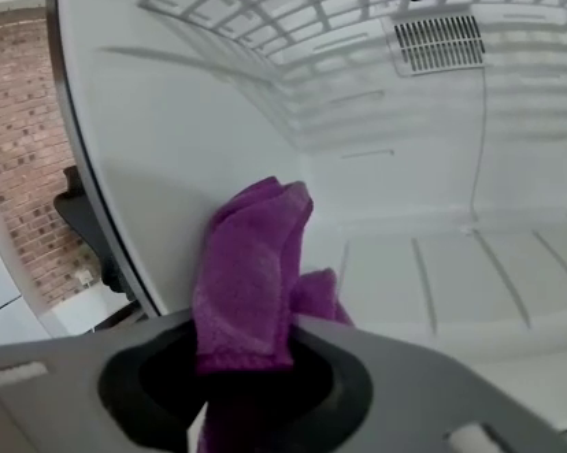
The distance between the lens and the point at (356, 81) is 0.181 m.
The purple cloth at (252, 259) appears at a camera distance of 0.095 m.
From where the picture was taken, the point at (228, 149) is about 0.121 m away.
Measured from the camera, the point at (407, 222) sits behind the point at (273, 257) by 0.122 m.
